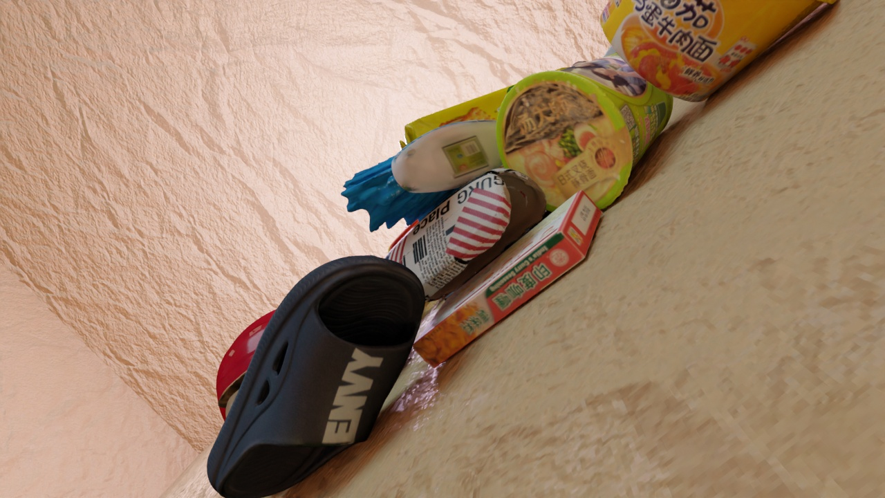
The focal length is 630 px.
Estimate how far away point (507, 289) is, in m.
0.455
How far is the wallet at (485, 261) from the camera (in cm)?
60.4
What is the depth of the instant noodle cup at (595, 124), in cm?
50.2
